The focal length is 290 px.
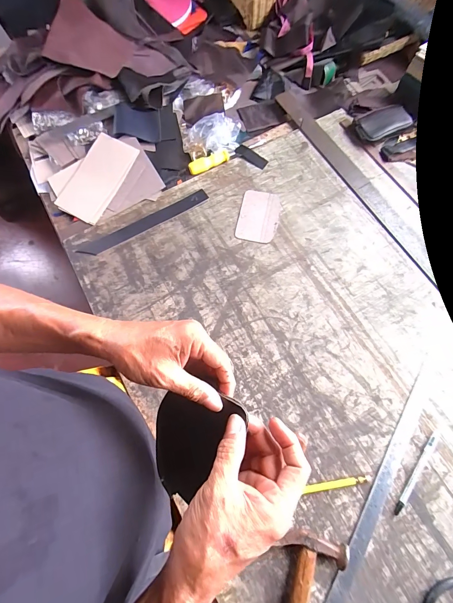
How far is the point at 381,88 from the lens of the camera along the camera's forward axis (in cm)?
78.2

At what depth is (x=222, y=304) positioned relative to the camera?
0.572m

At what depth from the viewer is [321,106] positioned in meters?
0.763

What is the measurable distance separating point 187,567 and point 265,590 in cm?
33.9

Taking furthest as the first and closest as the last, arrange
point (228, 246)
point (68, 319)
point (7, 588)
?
point (228, 246)
point (68, 319)
point (7, 588)

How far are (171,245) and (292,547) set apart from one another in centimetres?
57.0

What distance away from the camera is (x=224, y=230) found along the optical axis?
2.064ft

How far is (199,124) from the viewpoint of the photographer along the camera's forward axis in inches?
27.43

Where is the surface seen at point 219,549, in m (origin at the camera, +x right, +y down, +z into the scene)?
(-0.005, 0.175, 0.205)

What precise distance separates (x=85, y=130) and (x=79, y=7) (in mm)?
369

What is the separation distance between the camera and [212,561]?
0.202 meters

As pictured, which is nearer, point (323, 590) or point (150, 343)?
point (150, 343)

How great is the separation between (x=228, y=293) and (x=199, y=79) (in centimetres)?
63.7

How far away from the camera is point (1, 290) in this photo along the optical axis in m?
0.303

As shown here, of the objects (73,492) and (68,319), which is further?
(68,319)

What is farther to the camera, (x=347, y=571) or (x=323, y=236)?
(x=323, y=236)

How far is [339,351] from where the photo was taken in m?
0.541

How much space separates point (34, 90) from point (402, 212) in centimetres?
97.3

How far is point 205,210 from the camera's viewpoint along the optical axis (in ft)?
2.108

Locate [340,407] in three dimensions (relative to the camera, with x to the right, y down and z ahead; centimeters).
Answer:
(20.0, 18.6, 50.9)

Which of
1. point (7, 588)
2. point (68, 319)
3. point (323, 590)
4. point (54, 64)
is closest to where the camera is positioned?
point (7, 588)

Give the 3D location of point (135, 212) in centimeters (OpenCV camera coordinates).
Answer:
(-20.4, -20.0, 65.2)

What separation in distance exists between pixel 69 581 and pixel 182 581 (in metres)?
0.075
